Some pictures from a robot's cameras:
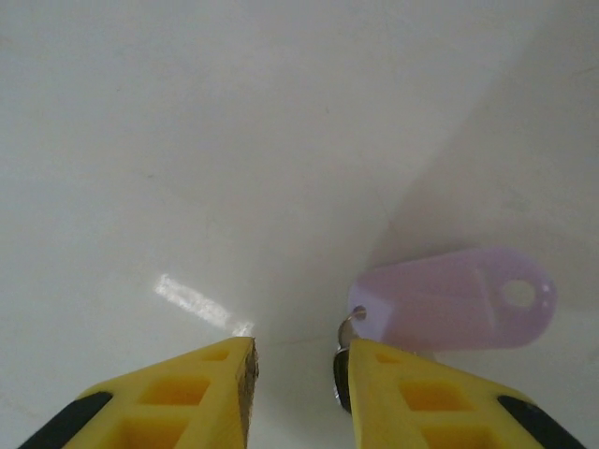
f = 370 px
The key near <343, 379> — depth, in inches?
About 4 inches.
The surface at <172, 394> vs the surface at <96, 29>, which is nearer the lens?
The surface at <172, 394>.
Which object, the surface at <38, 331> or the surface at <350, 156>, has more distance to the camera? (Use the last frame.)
The surface at <38, 331>.
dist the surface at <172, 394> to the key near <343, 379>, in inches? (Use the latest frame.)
About 2 inches.
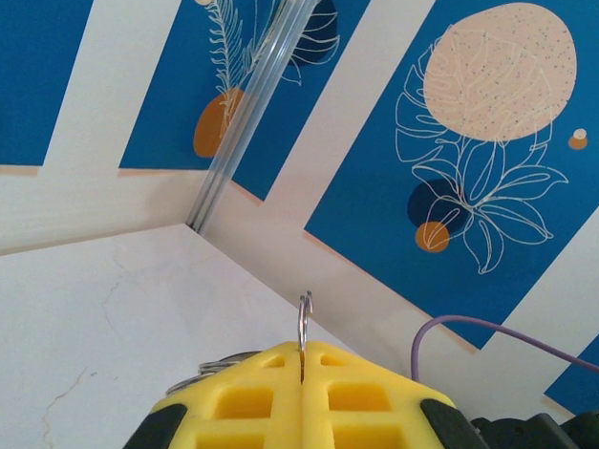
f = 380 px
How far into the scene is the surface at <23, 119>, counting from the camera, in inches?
About 17 inches.
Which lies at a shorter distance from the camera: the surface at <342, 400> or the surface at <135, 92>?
The surface at <342, 400>.
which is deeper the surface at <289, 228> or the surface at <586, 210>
The surface at <289, 228>.
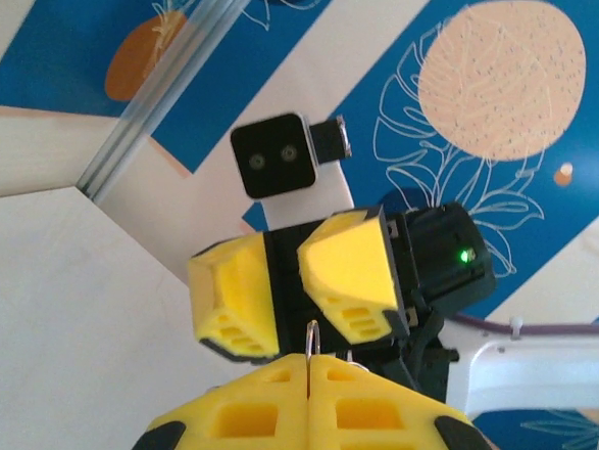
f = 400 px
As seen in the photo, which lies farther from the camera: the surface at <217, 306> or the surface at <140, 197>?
The surface at <140, 197>.
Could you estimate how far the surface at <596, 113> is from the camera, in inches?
About 23 inches.
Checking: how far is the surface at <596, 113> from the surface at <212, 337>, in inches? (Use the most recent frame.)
About 27 inches.
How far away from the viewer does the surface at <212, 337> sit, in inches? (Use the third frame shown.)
About 6 inches.
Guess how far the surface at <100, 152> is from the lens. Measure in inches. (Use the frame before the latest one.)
About 22 inches.
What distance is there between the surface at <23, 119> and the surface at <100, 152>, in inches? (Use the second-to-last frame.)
About 5 inches.
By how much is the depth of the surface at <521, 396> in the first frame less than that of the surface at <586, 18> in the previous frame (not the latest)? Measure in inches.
21 inches.
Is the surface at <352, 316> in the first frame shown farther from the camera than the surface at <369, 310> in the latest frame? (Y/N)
N.
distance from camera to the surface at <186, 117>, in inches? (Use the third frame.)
About 27 inches.
